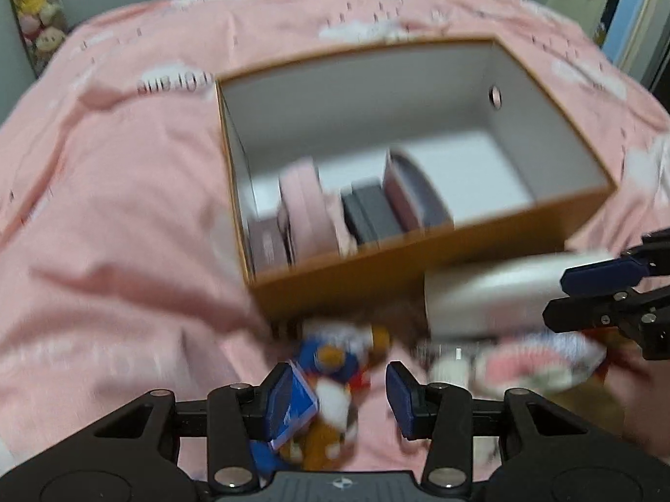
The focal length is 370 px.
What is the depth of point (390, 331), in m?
0.280
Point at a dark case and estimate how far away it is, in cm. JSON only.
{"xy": [369, 213], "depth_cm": 26.0}
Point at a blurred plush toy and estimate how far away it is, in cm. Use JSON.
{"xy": [335, 374], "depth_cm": 23.7}
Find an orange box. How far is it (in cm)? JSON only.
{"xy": [389, 271], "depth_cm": 24.7}
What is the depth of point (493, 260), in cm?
27.3
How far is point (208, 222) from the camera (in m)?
0.244
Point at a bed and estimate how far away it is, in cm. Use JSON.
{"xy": [96, 232], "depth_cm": 18.4}
